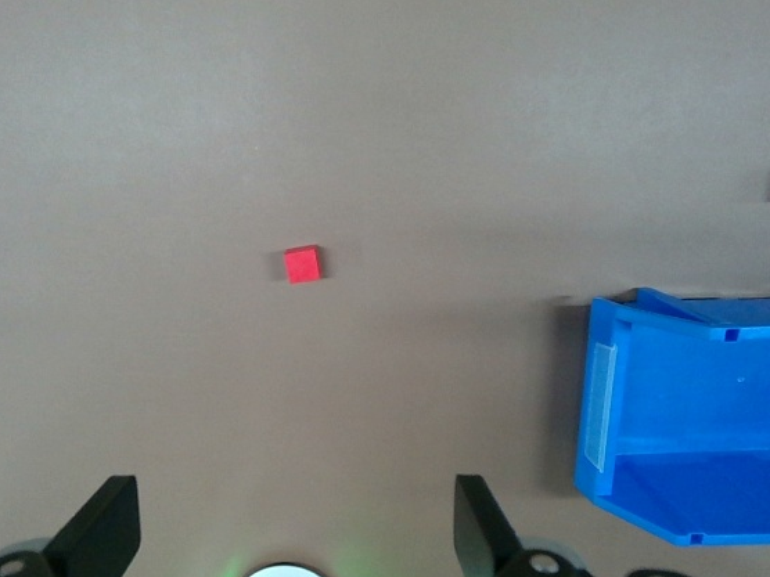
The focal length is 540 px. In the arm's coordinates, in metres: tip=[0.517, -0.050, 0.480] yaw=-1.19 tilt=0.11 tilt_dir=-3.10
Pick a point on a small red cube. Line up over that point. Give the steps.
Small red cube: pixel (303, 266)
Going straight down, the gripper lands at: (336, 284)
Error right in the picture ≈ -0.035 m
Error up in the picture ≈ 0.026 m
Picture right, in the arm's axes = (cos(yaw), sin(yaw)) = (cos(-1.19), sin(-1.19)) = (0.372, -0.928)
Picture up, in the arm's axes = (-sin(yaw), cos(yaw)) = (0.928, 0.372)
Move = error right · picture right + error up · picture up = -0.035 · (0.372, -0.928) + 0.026 · (0.928, 0.372) = (0.011, 0.042) m
New position = tip + move = (0.517, -0.050) + (0.011, 0.042) = (0.528, -0.008) m
Length of the move = √(0.011² + 0.042²) = 0.043 m
Lined up to begin with (within 0.02 m)? 0.043 ≥ 0.02, so no
